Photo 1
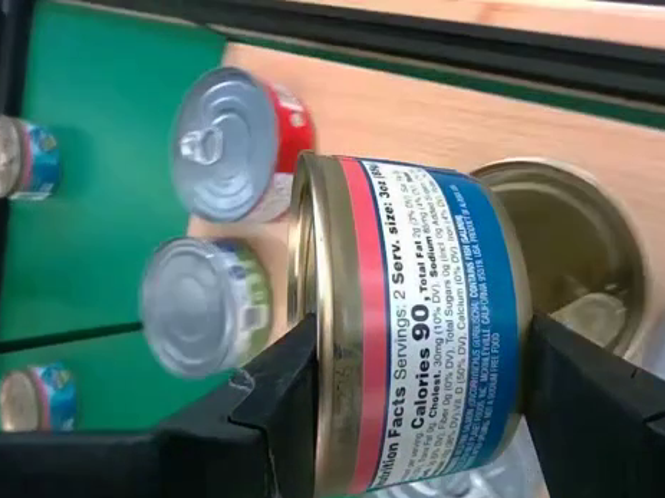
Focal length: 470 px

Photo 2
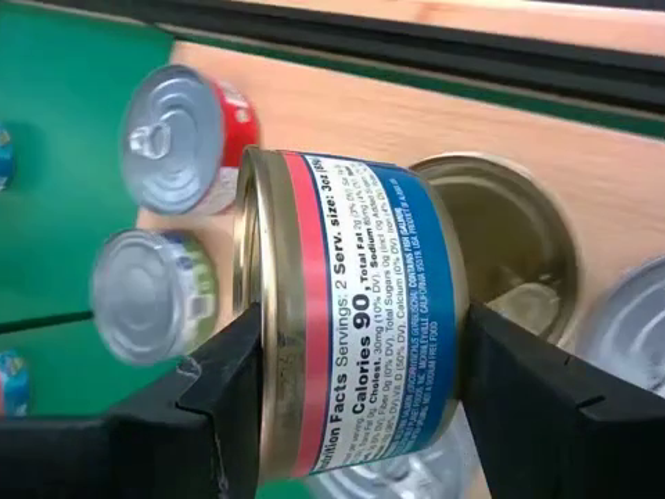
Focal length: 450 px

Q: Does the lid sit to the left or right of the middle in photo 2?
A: Left
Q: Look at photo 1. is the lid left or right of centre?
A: Left
